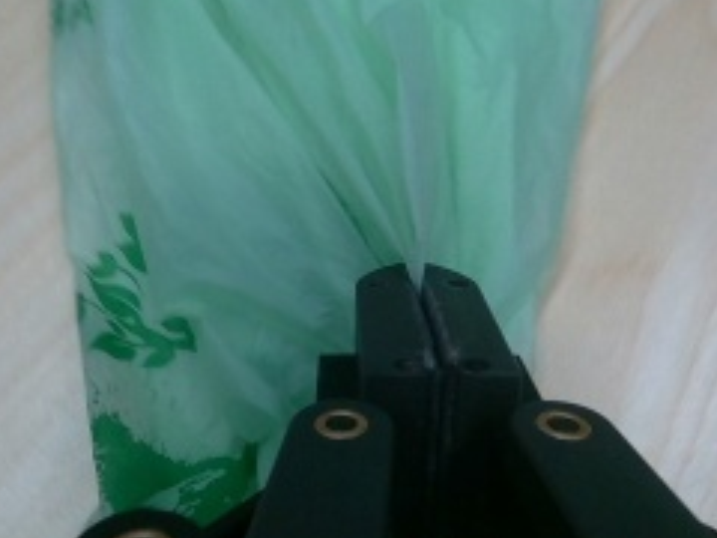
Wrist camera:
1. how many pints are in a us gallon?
there are 8 pints in a us gallon.
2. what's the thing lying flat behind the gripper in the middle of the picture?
it's a thin, see-through plastic bag.
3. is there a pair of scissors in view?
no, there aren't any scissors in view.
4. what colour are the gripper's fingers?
the gripper's fingers are black.
5. How far apart are the thin green plastic bag at <318, 138> and point <485, 73> in real space, point to point, in millimeters?
37
6. When you look at this picture and think about how far things are from the camera, which would you say is nearer, point <455, 476> or the thin green plastic bag at <318, 138>?
point <455, 476>
